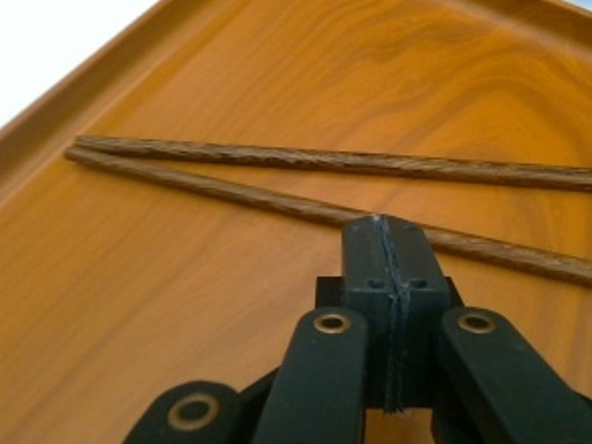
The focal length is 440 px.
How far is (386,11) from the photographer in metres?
0.171

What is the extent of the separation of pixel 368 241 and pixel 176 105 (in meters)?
0.094

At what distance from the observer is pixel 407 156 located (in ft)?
0.448

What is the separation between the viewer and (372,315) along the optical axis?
76 millimetres

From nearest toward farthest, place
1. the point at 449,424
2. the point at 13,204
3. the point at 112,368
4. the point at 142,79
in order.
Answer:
the point at 449,424
the point at 112,368
the point at 13,204
the point at 142,79

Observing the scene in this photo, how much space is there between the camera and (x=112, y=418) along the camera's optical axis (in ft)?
0.363

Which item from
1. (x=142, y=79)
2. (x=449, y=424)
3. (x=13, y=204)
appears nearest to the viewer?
(x=449, y=424)

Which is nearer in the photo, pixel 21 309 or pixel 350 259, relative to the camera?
pixel 350 259

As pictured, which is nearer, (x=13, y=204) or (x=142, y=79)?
(x=13, y=204)

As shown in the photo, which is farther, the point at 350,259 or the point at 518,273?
the point at 518,273

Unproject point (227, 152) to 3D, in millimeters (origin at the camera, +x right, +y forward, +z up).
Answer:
(-21, 141, 22)

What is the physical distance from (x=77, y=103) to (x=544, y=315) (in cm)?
15.9

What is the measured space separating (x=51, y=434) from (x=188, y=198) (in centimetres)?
7.0

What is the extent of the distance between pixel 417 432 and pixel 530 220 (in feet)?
0.234

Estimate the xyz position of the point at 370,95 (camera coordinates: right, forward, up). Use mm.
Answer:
(26, 152, 44)

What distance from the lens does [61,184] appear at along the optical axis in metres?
0.142

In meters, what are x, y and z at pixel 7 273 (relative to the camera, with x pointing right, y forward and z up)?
(-0.081, 0.130, -0.015)

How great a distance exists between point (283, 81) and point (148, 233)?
70mm

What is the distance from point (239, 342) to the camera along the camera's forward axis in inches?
4.60

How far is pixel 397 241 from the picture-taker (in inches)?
3.55

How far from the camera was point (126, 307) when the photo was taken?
0.123 meters

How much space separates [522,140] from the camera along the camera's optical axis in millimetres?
140

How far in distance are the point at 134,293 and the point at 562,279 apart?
0.121m
